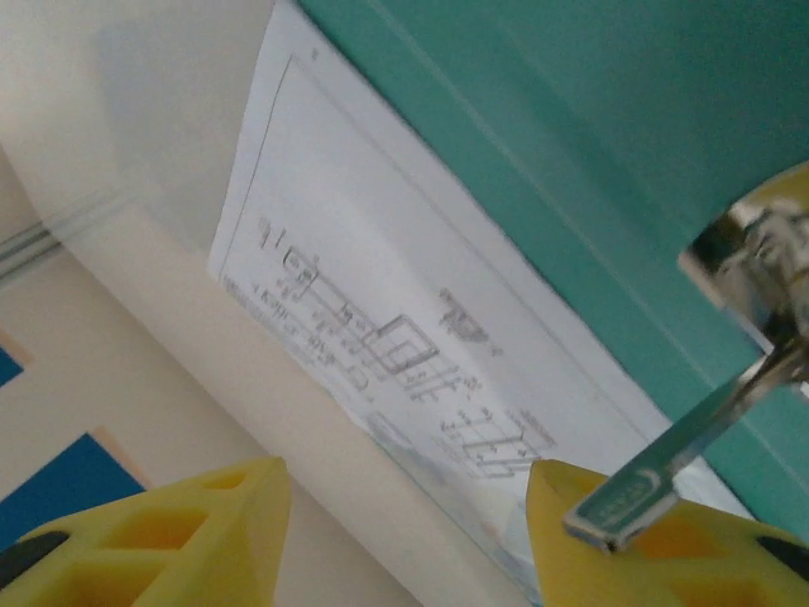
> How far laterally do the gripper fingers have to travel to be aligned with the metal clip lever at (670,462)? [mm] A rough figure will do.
right: 35
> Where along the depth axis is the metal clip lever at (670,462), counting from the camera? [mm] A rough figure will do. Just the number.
67
